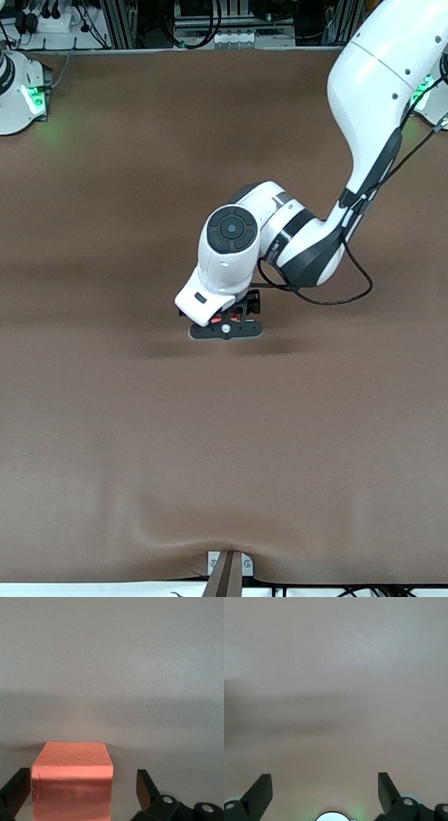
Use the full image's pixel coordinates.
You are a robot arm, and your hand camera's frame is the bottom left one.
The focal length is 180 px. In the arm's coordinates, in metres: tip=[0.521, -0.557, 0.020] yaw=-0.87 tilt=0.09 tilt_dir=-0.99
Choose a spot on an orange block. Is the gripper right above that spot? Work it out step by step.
Orange block: pixel (73, 779)
Where the gripper would land: (83, 779)
Error right in the image ~ -0.008 m
Error up in the image ~ 0.016 m
Image right, in the arm's axes = (cos(yaw), sin(yaw)) = (cos(-0.87), sin(-0.87)) = (0.645, -0.764)
Image up, in the arm's axes = (-sin(yaw), cos(yaw)) = (0.764, 0.645)
Move = error right * image right + error up * image up = -0.008 * (0.645, -0.764) + 0.016 * (0.764, 0.645) = (0.007, 0.016) m
Goal = tip + move = (0.521, -0.557) + (0.007, 0.016) = (0.528, -0.541) m
Length of the move = sqrt(0.007**2 + 0.016**2) = 0.017 m
Lined up (within 0.02 m)? 0.017 < 0.02, so yes
